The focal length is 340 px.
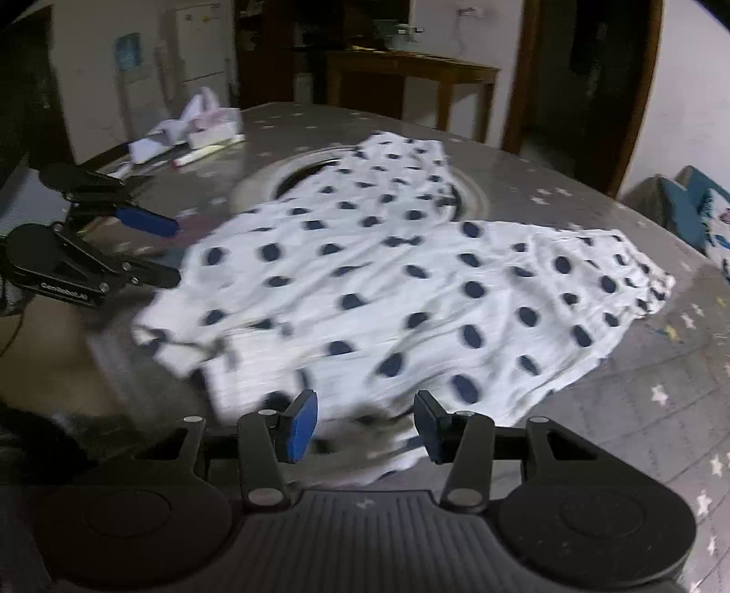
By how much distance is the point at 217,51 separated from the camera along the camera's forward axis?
7.794 ft

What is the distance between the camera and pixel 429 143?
1.661ft

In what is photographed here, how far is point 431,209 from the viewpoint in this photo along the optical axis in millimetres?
358

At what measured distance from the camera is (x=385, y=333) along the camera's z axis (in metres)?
0.232

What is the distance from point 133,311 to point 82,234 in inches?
9.43

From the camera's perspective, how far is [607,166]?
5.553 ft

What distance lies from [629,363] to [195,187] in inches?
22.03

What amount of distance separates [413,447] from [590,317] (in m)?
0.205

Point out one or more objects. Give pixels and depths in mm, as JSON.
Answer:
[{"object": "wooden side table", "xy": [411, 66], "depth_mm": 1328}]

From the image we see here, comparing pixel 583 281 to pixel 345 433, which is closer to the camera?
pixel 345 433

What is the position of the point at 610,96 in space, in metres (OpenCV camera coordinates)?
(1.787, -1.597, 1.569)

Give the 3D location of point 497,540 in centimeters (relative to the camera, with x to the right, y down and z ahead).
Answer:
(2.1, 3.6, 4.2)

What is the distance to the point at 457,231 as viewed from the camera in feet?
1.048

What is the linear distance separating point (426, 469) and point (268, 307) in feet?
0.506

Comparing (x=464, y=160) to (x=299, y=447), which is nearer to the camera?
(x=299, y=447)

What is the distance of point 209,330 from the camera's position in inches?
8.71

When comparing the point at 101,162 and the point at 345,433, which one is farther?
the point at 101,162

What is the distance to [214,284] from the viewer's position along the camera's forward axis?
0.248 m
